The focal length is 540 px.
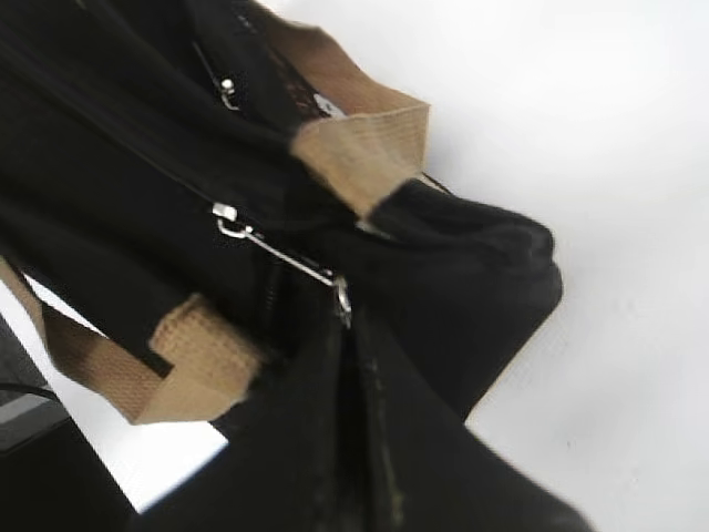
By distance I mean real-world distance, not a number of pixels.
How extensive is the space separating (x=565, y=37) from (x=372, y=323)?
27.8 cm

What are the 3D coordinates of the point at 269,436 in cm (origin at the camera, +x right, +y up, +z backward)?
(-1.2, -2.6, -7.4)

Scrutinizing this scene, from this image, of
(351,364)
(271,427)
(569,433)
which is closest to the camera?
(271,427)

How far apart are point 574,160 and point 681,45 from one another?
0.088 metres

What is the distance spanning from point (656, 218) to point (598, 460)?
0.126 m

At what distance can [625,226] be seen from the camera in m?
0.289

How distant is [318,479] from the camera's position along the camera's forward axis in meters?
0.064

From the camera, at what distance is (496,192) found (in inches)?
12.21

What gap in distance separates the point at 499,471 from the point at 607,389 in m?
0.236

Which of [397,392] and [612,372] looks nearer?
[397,392]

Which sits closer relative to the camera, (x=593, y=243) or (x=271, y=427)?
(x=271, y=427)

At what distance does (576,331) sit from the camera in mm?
281

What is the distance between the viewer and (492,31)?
335 mm

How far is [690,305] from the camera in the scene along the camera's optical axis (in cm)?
27.2

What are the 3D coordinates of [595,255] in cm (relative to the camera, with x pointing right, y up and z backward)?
(12.6, -0.5, -28.8)

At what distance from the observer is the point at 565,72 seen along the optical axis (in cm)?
31.7

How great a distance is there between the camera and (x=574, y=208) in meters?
0.296
